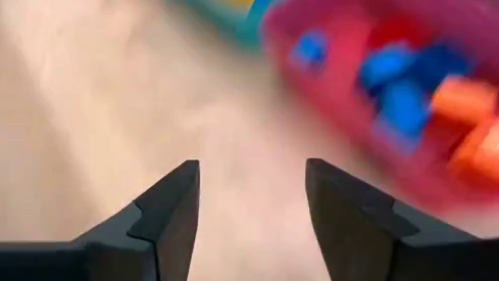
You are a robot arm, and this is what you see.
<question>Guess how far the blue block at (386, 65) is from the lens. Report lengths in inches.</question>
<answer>~9.7 inches</answer>
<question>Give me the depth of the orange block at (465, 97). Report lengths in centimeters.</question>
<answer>~21.4 centimeters</answer>
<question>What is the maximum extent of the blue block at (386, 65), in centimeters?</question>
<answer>~4.7 centimeters</answer>
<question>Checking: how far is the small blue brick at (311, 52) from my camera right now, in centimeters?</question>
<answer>~26.1 centimeters</answer>
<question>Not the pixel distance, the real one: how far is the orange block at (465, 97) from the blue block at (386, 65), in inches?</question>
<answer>~2.2 inches</answer>
